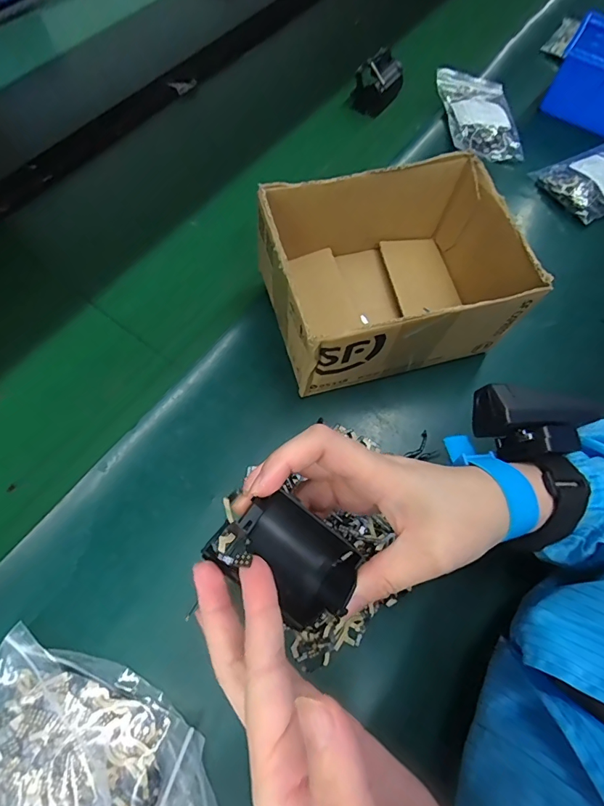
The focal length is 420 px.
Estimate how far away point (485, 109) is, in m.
0.536
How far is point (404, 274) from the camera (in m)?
0.322
